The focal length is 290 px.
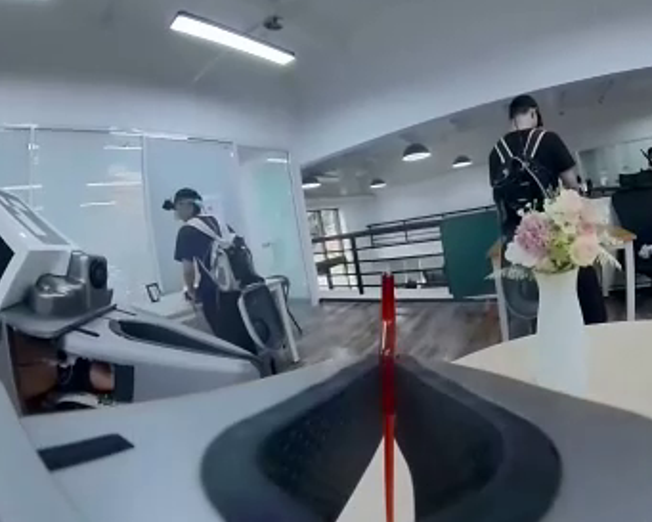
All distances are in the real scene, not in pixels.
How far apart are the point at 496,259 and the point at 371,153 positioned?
335.6cm

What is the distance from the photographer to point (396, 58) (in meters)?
2.735

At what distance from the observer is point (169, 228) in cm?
285.3

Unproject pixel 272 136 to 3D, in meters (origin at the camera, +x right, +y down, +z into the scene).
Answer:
(-0.774, -1.644, 3.725)

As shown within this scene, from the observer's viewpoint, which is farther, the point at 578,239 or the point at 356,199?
the point at 356,199

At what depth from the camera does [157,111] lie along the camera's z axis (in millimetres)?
2708

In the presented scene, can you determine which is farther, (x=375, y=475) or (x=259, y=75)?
(x=259, y=75)

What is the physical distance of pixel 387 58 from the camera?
9.223ft

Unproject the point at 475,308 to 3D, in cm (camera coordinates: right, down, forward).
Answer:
(143.1, 51.1, 258.4)

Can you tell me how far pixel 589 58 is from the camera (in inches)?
58.19

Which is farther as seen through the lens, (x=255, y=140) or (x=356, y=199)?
(x=356, y=199)

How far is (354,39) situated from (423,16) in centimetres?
96.7

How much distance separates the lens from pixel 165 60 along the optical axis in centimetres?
267.1

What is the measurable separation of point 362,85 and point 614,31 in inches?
112.13

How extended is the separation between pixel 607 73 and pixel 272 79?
405.9 centimetres

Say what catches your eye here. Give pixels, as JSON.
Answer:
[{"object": "stick", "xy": [387, 391]}]

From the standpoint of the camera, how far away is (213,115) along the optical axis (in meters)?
3.148

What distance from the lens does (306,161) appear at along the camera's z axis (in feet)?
12.985
